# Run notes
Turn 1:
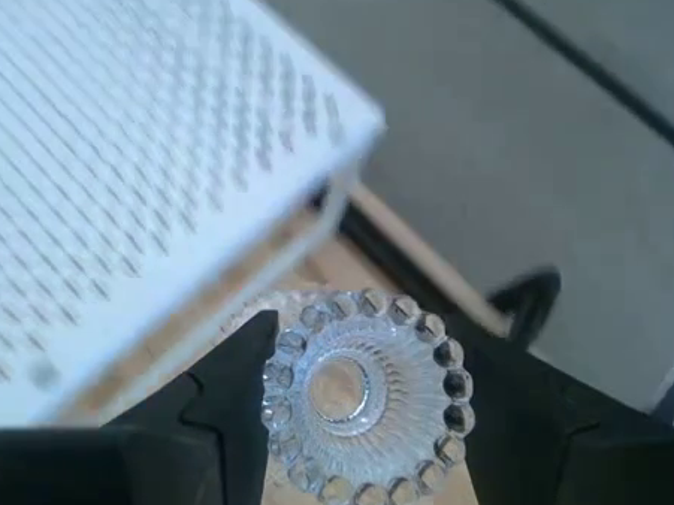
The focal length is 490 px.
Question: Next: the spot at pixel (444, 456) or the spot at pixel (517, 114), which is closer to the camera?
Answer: The spot at pixel (444, 456)

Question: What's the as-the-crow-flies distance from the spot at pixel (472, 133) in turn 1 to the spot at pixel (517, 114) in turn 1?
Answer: Roughly 0.19 m

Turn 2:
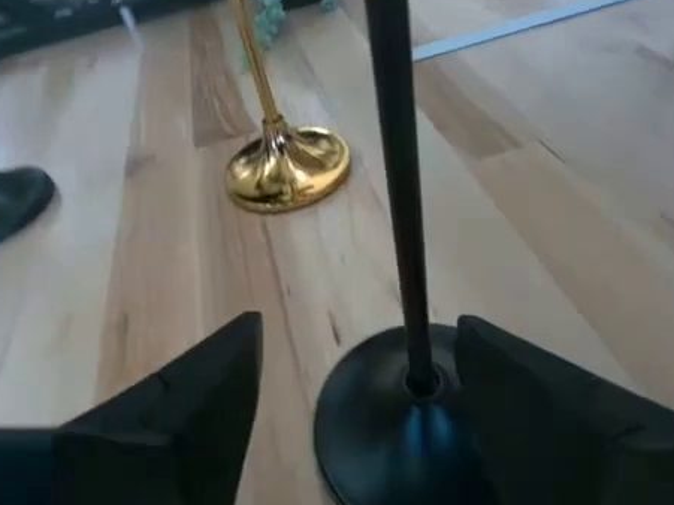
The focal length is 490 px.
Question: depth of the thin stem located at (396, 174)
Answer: Roughly 0.08 m

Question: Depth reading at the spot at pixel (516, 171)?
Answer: Roughly 0.22 m

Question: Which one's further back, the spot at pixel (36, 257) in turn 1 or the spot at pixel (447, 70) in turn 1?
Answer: The spot at pixel (447, 70) in turn 1

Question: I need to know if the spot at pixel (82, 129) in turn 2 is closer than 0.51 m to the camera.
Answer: Yes

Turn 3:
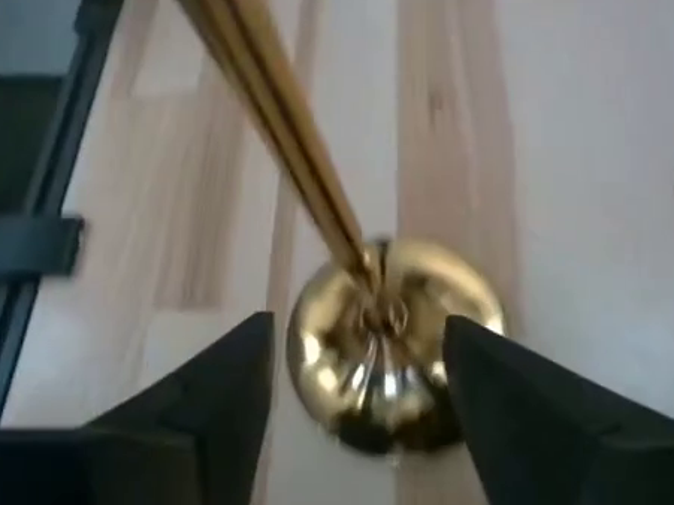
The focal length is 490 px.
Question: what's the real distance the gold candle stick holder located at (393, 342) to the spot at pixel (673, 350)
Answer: Roughly 0.07 m

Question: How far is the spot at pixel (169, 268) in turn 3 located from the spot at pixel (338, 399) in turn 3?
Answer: Roughly 0.09 m

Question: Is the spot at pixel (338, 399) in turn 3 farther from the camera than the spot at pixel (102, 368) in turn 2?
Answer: No

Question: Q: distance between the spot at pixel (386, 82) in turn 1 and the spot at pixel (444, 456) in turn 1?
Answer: Roughly 1.53 m

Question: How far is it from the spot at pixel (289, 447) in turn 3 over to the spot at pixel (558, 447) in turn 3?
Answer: Roughly 0.09 m

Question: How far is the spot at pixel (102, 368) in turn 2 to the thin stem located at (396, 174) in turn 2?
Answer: Roughly 0.16 m

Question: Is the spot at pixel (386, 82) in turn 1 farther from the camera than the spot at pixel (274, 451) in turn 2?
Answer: Yes

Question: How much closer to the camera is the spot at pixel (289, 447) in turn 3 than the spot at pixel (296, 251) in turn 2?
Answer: 0.07 m

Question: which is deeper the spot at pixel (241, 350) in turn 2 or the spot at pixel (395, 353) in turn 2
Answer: The spot at pixel (395, 353) in turn 2

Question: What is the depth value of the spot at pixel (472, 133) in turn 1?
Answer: Roughly 1.50 m

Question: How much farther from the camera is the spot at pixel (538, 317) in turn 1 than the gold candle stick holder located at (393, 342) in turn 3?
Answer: 0.23 m

